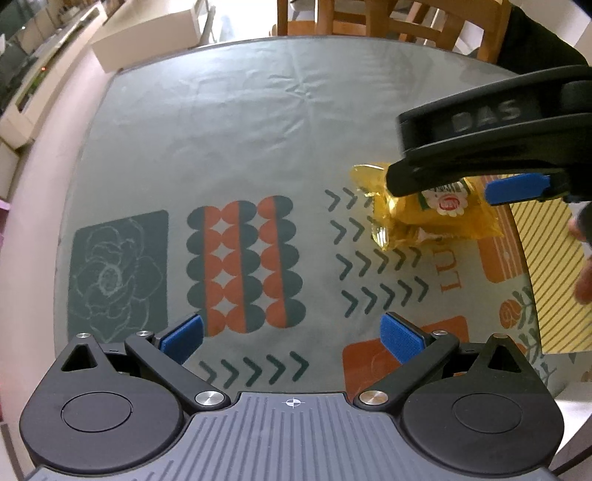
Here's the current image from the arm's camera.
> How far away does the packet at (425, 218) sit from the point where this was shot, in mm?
167
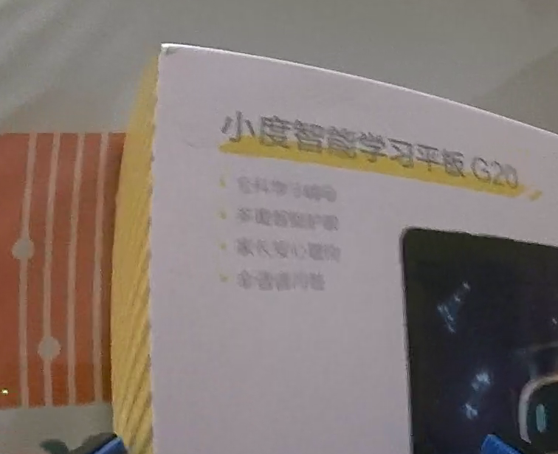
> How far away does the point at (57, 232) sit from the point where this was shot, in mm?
213
